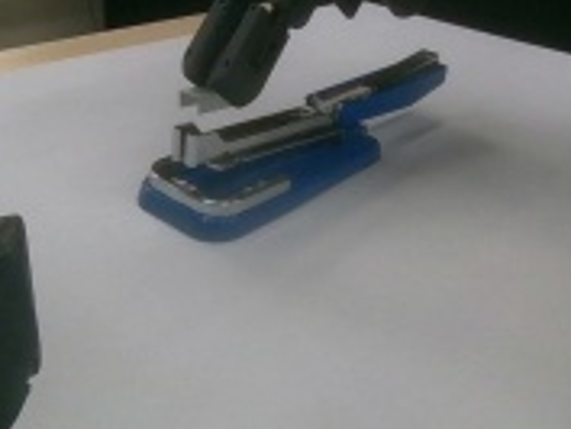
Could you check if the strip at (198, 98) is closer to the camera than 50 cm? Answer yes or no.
yes
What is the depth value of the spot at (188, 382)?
23 cm
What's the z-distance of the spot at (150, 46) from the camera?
51 cm
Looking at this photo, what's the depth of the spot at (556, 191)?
37 cm
